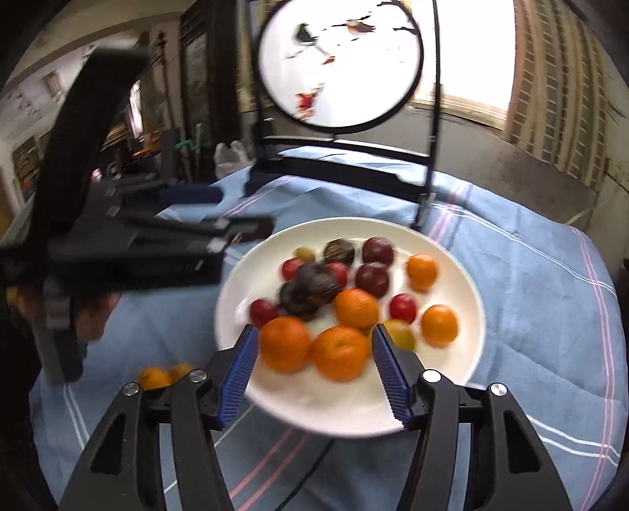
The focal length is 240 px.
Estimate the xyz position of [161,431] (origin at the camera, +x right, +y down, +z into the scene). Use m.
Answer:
(-0.138, 0.146, 0.146)

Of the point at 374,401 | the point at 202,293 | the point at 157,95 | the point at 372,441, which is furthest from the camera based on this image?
the point at 157,95

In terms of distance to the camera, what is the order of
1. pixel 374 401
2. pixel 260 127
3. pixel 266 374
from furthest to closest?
pixel 260 127 → pixel 266 374 → pixel 374 401

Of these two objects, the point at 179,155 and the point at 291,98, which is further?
the point at 179,155

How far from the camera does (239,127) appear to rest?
4.548 feet

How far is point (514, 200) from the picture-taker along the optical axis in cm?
72.2

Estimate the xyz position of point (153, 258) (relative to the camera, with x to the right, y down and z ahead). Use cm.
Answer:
(-6.4, -0.4, 8.0)

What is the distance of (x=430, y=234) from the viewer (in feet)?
1.113

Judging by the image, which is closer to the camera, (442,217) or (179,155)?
(442,217)

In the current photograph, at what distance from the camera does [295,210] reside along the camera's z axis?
398 mm

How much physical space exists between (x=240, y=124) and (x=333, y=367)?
1689 mm

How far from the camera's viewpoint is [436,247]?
0.261m

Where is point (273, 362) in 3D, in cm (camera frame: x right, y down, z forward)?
(-3.3, 7.3, 17.6)

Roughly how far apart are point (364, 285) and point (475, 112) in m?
0.942

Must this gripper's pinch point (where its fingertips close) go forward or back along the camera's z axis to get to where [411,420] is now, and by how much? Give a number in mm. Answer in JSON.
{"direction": "back", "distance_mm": 68}

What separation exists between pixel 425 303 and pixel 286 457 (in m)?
0.198

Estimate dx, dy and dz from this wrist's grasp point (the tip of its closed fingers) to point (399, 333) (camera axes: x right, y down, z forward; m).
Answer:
(0.063, 0.014, 0.045)

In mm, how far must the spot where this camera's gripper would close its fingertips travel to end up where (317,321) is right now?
99

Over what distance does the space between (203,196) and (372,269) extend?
166mm

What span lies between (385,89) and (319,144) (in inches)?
6.15

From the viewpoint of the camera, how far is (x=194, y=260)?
0.091 m

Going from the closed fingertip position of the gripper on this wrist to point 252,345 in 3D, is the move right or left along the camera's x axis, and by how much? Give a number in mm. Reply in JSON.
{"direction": "left", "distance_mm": 31}

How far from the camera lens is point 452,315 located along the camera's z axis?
0.604ft

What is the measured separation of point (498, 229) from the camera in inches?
13.34

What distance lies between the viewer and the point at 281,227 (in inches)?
14.50

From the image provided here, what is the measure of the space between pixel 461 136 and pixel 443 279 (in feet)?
2.820

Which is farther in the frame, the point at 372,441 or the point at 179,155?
the point at 179,155
